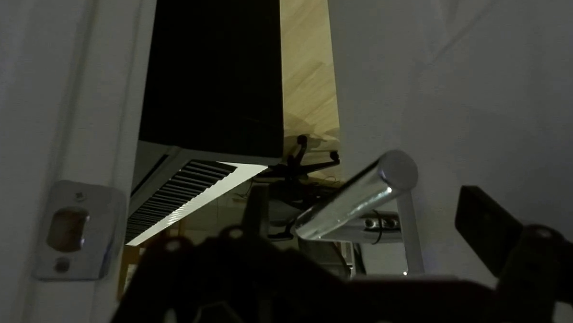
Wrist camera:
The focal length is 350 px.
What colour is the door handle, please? The door handle is silver.
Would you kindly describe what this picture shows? A dark gripper is near a shiny metal handle on a pale door that stands ajar, with a metal strike plate on the frame and a dim room visible through the gap.
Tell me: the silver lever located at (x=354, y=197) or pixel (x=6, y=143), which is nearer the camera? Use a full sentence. Between the silver lever located at (x=354, y=197) and pixel (x=6, y=143), the one more in the foreground is the silver lever located at (x=354, y=197).
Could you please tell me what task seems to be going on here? The gripper seems to be opening or closing a door by its handle.
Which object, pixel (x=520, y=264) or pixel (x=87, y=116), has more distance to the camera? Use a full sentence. As for pixel (x=520, y=264) and pixel (x=87, y=116), the farther away is pixel (x=87, y=116).
